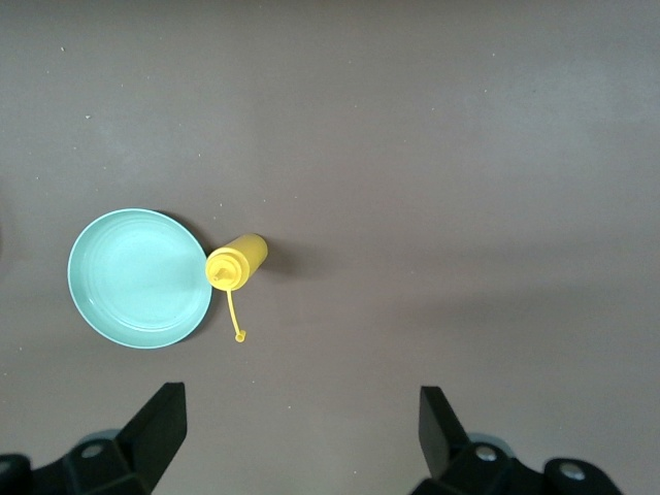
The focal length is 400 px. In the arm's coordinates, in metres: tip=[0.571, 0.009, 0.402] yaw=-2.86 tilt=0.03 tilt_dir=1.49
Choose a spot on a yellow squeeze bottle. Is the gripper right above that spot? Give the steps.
Yellow squeeze bottle: pixel (234, 262)
Going straight down, the gripper lands at: (325, 251)
Error right in the image: about -0.092 m
Error up in the image: about 0.011 m, after correcting for the viewing angle (in raw pixels, the point is below the landing spot)
Image right, in the arm's axes = (cos(yaw), sin(yaw)) = (cos(-2.86), sin(-2.86)) = (-0.961, -0.278)
Image up, in the arm's axes = (-sin(yaw), cos(yaw)) = (0.278, -0.961)
Move = error right * image right + error up * image up = -0.092 * (-0.961, -0.278) + 0.011 * (0.278, -0.961) = (0.091, 0.015) m
New position = tip + move = (0.571, 0.009) + (0.091, 0.015) = (0.662, 0.024) m
Distance to move = sqrt(0.091^2 + 0.015^2) = 0.092 m
Lined up (within 0.02 m)? 0.092 >= 0.02, so no
